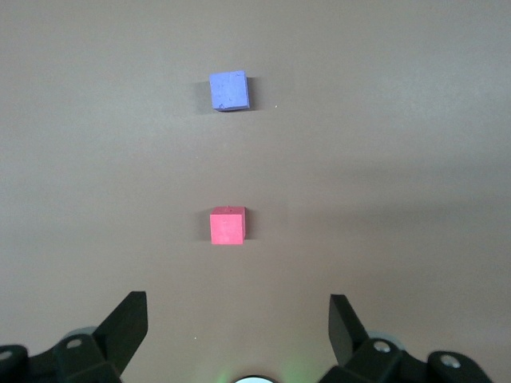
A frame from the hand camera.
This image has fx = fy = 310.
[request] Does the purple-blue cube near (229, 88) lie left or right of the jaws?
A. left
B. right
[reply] A
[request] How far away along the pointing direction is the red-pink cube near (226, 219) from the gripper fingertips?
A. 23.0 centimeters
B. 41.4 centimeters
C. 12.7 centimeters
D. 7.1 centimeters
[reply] B
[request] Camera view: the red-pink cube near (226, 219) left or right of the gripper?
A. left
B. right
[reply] A
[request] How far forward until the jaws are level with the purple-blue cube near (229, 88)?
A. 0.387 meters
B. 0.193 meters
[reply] A
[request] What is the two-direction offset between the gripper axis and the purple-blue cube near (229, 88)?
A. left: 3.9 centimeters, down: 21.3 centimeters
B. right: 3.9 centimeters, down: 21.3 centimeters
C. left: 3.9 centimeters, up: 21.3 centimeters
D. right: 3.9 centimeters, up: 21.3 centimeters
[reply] C
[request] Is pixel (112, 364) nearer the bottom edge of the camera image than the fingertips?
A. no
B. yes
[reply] B
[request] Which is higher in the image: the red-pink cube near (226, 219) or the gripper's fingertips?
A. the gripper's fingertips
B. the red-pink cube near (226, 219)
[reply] B
